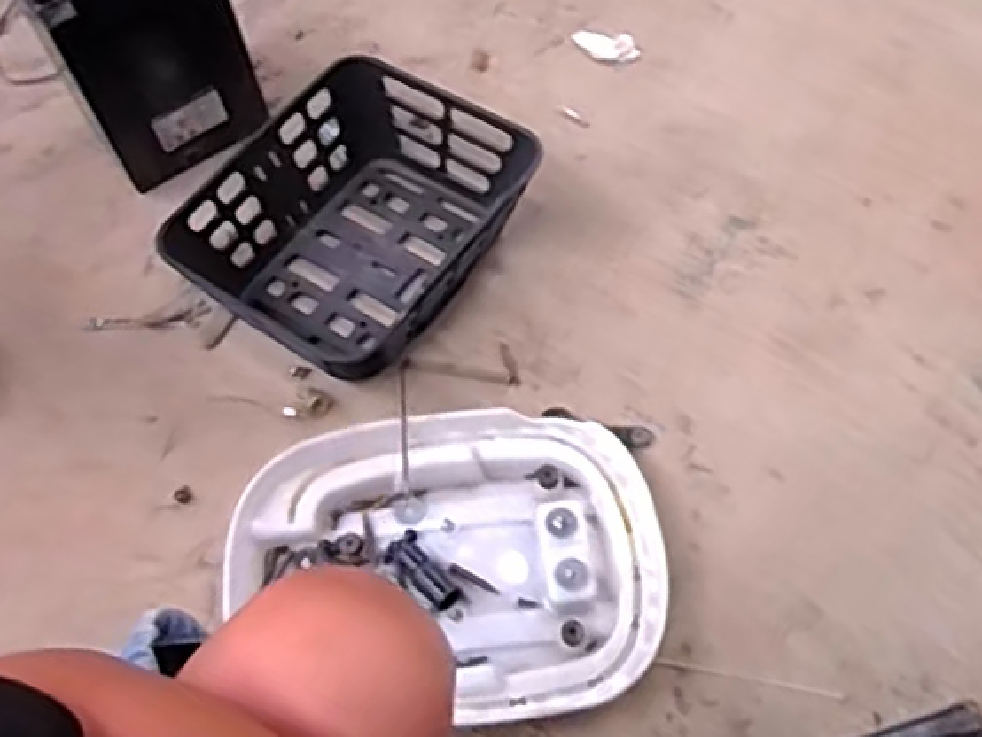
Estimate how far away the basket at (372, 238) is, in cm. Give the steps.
Endpoints: (437, 86), (258, 331)
Physical size ≈ 31.6 cm
Size in pixels = sqrt((437 - 258)^2 + (331 - 86)^2) = 303 px
Focal length ≈ 1000 px
Depth = focal length * physical size / size in pixels = 1000 * 31.6 / 303 = 104.3 cm
